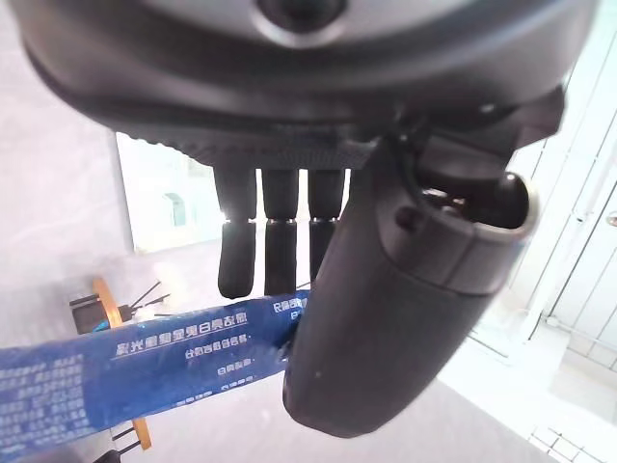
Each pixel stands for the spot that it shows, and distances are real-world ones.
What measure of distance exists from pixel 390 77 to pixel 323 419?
0.289 feet

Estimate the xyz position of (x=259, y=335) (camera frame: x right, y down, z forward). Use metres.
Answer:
(-0.020, 0.038, 0.117)

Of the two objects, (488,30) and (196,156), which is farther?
(196,156)

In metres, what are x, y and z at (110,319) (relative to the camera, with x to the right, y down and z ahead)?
(-0.255, 0.101, 0.375)

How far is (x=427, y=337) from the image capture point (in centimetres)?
6.3

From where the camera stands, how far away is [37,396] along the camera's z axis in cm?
9.1

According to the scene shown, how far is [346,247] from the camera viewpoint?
6.6 centimetres

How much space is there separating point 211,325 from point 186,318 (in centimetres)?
1.0

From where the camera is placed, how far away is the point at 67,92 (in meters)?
0.053

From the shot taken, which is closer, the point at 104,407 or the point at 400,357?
the point at 400,357

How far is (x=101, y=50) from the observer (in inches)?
1.77

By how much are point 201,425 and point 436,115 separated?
850mm

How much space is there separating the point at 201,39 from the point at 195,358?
98 mm

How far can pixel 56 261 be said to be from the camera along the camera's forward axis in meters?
0.395

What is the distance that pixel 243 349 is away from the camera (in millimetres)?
113

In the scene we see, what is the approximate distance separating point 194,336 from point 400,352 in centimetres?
7.7

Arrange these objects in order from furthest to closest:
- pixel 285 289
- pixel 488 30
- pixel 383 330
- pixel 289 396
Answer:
pixel 285 289 > pixel 289 396 > pixel 383 330 > pixel 488 30

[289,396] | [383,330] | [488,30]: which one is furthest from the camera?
[289,396]

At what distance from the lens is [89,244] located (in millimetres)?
412

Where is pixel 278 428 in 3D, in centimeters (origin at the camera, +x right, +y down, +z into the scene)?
(-9.1, 55.8, 86.9)

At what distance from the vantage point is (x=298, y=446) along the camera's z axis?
0.904 m

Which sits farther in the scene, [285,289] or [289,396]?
[285,289]

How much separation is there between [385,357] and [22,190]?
0.464 metres
